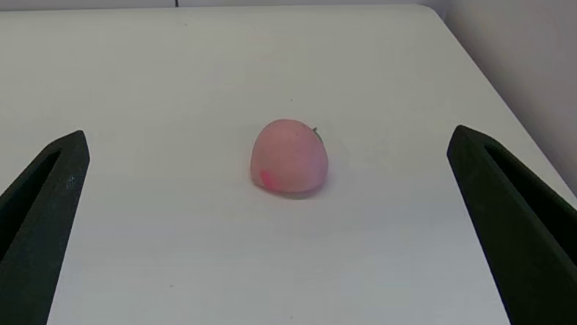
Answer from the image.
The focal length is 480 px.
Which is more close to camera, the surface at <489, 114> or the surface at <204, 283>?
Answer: the surface at <204, 283>
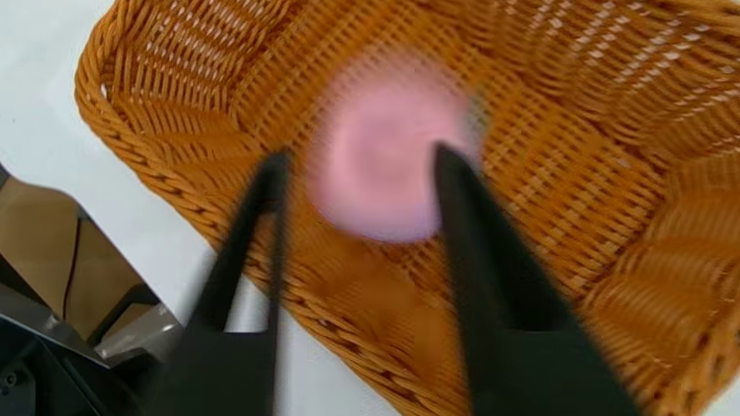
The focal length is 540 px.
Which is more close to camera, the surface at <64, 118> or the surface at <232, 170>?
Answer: the surface at <232, 170>
